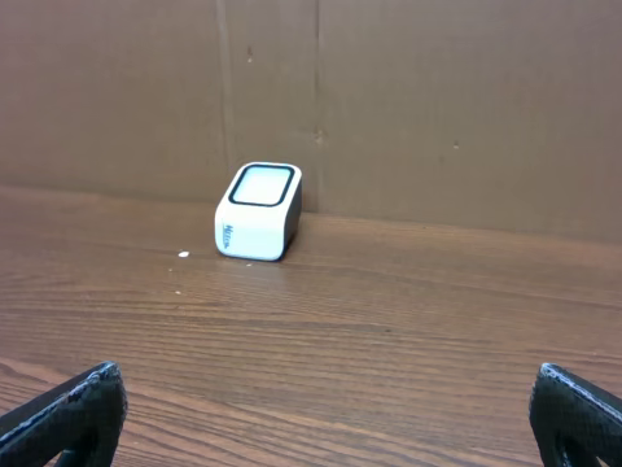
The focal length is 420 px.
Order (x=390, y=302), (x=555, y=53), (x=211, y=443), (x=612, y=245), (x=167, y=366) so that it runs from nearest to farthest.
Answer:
(x=211, y=443)
(x=167, y=366)
(x=390, y=302)
(x=555, y=53)
(x=612, y=245)

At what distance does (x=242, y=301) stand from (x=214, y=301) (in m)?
0.030

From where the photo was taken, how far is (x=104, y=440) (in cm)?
8.9

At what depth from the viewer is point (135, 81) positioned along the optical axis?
0.650 meters

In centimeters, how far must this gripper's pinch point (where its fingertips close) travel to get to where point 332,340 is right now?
29.9

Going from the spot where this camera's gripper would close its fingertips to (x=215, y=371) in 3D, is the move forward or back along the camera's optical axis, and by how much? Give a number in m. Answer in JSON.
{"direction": "forward", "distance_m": 0.258}

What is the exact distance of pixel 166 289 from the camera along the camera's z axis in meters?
0.467

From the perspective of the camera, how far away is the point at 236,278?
48.8 cm

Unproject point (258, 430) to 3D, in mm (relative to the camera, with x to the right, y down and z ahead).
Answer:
(-37, 140, 300)

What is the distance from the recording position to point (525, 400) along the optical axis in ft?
1.046

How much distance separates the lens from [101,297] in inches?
17.95

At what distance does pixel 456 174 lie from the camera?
1.911 ft

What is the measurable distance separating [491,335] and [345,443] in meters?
0.184

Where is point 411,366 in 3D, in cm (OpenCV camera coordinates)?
(8.6, 11.3, 35.5)

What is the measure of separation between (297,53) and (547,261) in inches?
16.74

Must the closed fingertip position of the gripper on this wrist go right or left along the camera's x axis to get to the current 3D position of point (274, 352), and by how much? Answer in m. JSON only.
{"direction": "left", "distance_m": 0.035}

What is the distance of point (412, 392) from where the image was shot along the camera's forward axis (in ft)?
1.081

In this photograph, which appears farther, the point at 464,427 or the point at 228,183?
the point at 228,183

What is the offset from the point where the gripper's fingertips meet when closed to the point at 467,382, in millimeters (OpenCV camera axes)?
(124, 86, 242)

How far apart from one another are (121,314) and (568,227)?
0.576m

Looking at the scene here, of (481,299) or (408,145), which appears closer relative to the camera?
(481,299)

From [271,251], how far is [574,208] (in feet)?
1.363

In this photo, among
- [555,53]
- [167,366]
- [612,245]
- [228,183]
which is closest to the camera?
[167,366]

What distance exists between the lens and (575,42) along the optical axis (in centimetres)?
48.5

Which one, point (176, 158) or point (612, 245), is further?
point (176, 158)

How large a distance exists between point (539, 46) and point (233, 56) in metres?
0.400

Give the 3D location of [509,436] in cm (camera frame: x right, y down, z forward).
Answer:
(14.0, 14.3, 29.0)
